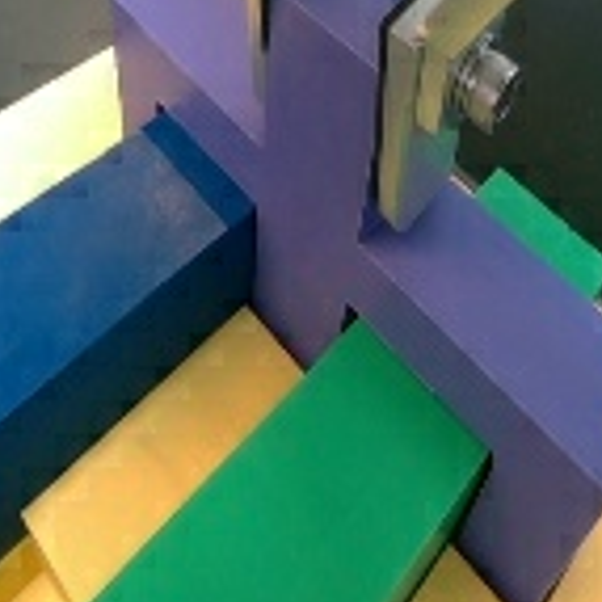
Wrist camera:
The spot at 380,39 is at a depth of 113 mm.
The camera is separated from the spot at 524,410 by 126 mm.
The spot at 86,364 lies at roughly 146 mm from the camera.
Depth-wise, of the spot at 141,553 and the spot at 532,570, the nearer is the spot at 141,553.
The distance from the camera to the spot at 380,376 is 146 mm.
